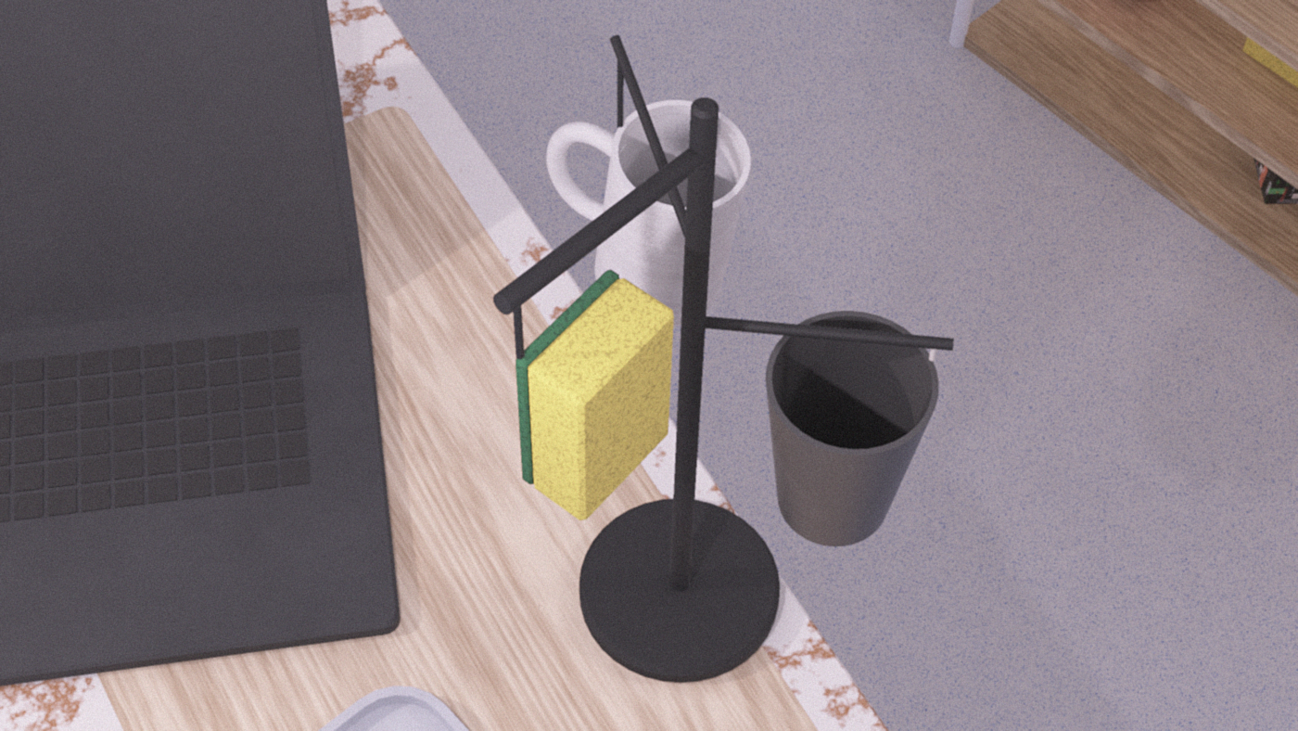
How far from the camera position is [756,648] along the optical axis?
46.65 inches

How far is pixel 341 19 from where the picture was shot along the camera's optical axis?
1456 mm

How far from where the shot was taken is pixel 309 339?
1.292 m

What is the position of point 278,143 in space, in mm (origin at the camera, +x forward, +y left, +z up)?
(1264, 219, 132)

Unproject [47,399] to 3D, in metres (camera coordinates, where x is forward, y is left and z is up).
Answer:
(1.265, 0.356, -0.020)

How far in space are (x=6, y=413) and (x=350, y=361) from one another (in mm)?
203

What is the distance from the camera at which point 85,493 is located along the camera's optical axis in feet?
4.029

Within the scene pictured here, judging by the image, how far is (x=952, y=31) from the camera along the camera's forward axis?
2376mm

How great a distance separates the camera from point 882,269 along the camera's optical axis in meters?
2.215

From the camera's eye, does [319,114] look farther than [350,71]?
No

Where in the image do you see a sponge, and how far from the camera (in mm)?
(594, 393), 850 mm

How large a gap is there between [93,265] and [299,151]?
143mm

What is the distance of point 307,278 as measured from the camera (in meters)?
1.304

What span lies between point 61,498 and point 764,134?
1227 millimetres

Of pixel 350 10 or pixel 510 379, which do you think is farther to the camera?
pixel 350 10

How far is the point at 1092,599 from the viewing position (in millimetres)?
2001

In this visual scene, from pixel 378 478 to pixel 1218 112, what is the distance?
120.2 centimetres
